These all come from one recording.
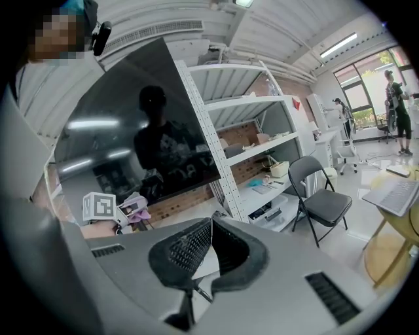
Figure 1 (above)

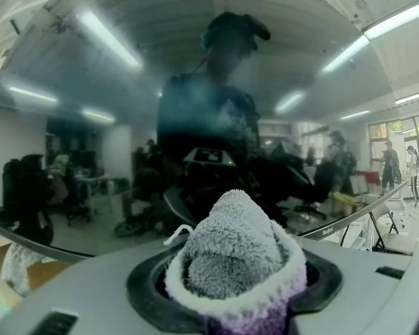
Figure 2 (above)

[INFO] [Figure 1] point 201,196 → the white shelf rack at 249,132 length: 49.2in.
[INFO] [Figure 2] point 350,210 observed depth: 5.0in.
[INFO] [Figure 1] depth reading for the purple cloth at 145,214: 11.2in.
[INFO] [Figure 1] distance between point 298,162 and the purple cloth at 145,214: 47.4in.
